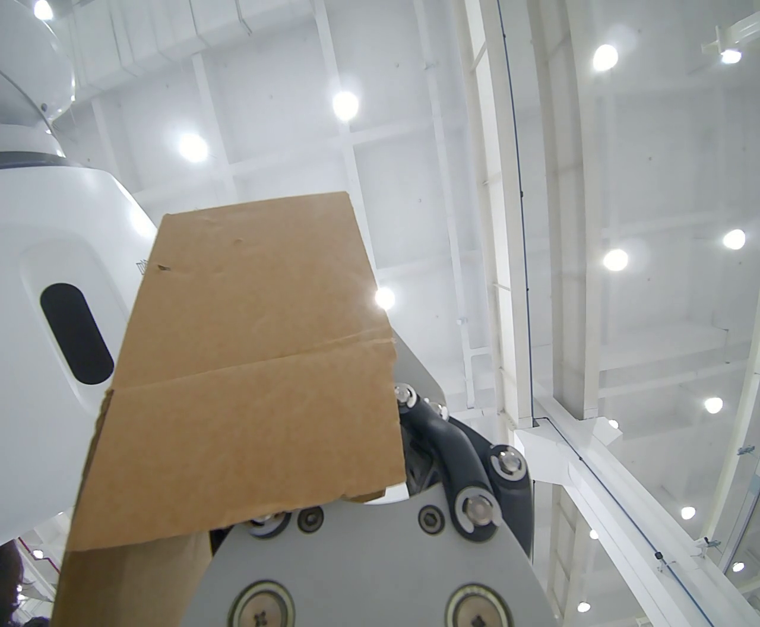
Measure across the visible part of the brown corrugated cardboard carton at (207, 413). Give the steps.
Real size ~ 7.0 cm
Edges: (98, 422), (394, 399)
Size in pixels = sqrt((394 - 98)**2 + (422 - 399)**2) = 297 px
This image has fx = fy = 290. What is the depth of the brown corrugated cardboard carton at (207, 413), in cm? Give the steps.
Depth = focal length * real size / size in pixels = 290 * 7.0 / 297 = 6.8 cm
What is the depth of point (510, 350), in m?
4.74
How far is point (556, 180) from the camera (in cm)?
404.7
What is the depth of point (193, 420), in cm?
6.4
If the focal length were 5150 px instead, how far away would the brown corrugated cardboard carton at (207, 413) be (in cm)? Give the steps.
Depth = focal length * real size / size in pixels = 5150 * 7.0 / 297 = 121.4 cm
